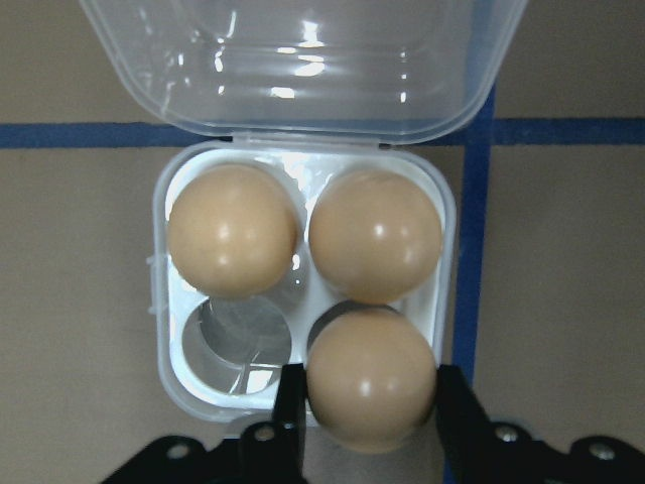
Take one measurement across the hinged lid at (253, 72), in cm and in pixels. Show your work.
Real size ≈ 14.8 cm
Endpoints: (118, 72), (496, 72)
Size in the image = 496 - 118 = 378 px
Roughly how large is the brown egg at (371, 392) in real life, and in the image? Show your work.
Real size ≈ 4.3 cm
Endpoints: (371, 309), (371, 453)
Size in the image = 453 - 309 = 144 px
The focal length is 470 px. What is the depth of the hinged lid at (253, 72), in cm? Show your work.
Depth = focal length · real size / size in the image = 470 · 14.8 / 378 = 18.4 cm
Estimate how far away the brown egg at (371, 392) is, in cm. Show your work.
Depth = focal length · real size / size in the image = 470 · 4.3 / 144 = 14.0 cm
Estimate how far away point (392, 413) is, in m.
0.133
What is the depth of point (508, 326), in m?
0.200
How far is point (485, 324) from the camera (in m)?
0.201
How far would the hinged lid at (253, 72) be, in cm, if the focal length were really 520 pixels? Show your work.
Depth = focal length · real size / size in the image = 520 · 14.8 / 378 = 20.4 cm
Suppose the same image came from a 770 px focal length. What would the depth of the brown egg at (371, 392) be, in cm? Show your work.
Depth = focal length · real size / size in the image = 770 · 4.3 / 144 = 23.0 cm
